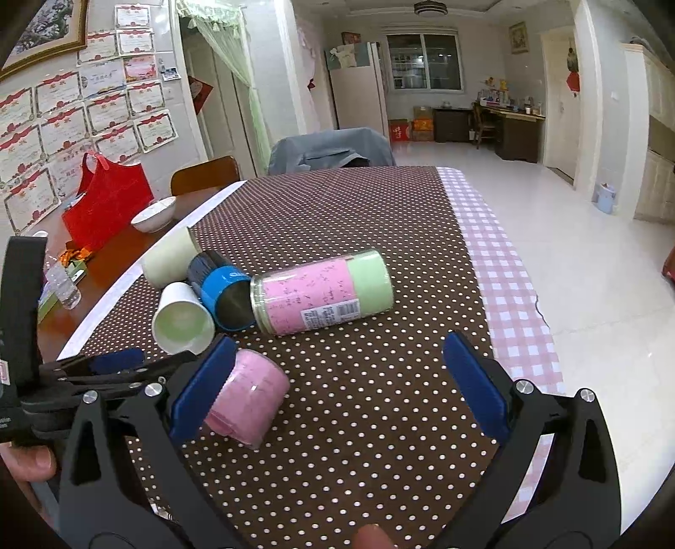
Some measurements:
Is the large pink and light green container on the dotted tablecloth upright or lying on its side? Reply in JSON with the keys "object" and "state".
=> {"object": "pink and light green container", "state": "lying on its side"}
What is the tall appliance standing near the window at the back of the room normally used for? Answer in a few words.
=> Keeping food cold
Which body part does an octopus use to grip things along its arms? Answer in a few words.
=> Its suckers
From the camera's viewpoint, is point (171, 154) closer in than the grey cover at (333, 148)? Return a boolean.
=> False
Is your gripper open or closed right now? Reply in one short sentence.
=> The gripper is open.
